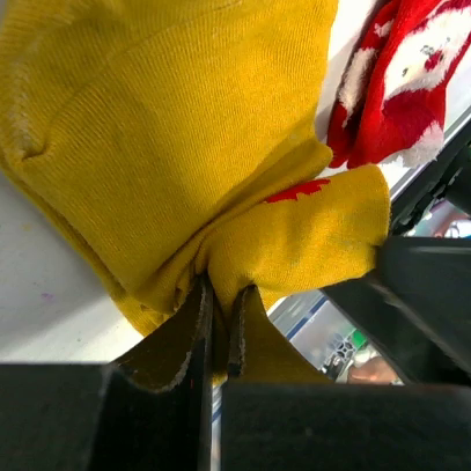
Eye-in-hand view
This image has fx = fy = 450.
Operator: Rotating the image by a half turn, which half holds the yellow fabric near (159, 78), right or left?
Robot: Right
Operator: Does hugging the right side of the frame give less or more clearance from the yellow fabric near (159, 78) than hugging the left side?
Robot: More
